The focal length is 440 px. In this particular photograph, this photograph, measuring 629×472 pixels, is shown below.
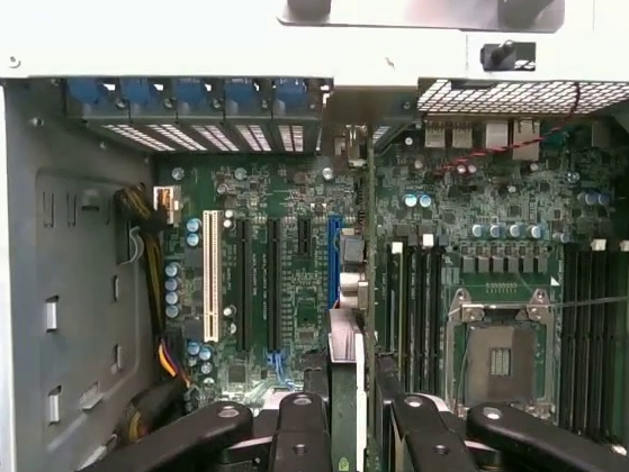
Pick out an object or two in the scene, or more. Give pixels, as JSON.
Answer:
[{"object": "gpu", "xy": [347, 390]}]

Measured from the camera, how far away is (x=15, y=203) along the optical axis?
6.30 inches

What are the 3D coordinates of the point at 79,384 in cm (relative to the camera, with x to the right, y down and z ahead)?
(-10.9, 6.9, 20.4)

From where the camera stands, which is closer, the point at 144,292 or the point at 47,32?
the point at 47,32

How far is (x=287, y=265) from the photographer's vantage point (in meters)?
0.30

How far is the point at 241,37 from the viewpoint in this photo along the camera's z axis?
147 millimetres

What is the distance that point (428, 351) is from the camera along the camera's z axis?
305 mm

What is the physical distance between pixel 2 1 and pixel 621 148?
14.02 inches

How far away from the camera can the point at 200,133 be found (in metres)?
0.22

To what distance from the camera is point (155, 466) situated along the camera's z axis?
0.08 m

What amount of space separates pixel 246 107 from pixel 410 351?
0.20 meters

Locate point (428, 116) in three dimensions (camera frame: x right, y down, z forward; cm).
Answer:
(6.9, -7.3, 26.8)

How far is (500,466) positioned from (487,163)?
243 millimetres

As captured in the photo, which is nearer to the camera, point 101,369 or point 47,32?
point 47,32

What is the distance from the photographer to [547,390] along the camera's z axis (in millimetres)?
309

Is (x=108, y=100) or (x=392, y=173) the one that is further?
(x=392, y=173)

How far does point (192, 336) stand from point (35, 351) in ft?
0.43

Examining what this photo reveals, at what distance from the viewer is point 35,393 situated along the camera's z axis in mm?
171
